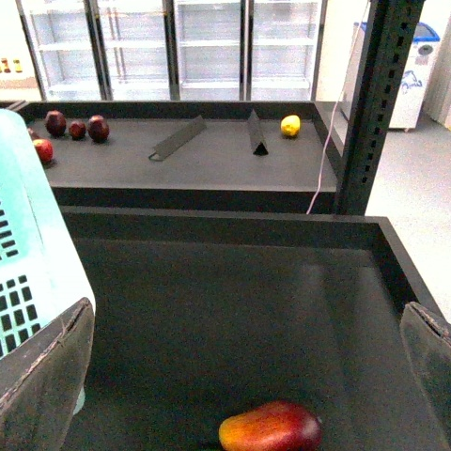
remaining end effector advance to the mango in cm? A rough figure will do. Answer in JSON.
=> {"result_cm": 19}
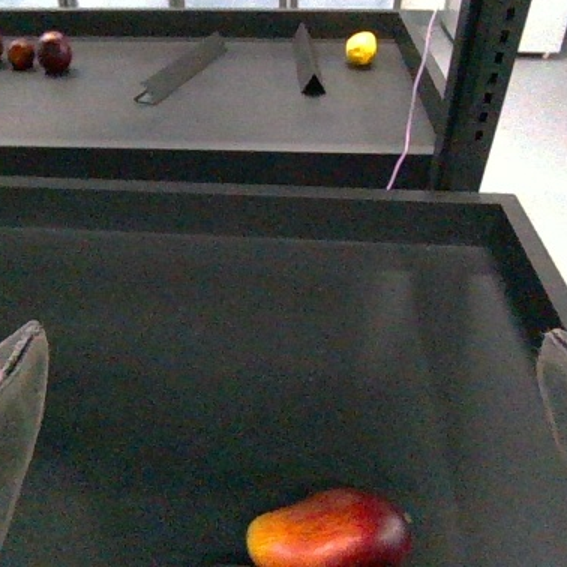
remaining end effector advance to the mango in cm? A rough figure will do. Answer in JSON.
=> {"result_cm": 19}
